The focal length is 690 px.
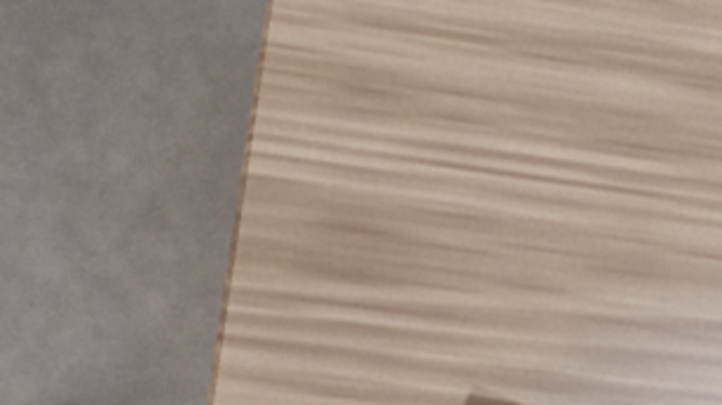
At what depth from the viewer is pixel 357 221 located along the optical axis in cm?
19.9

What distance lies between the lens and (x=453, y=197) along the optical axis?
8.05 inches

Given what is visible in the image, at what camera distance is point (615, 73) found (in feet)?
0.721

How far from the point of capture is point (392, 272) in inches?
7.80

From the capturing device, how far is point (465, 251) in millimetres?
203
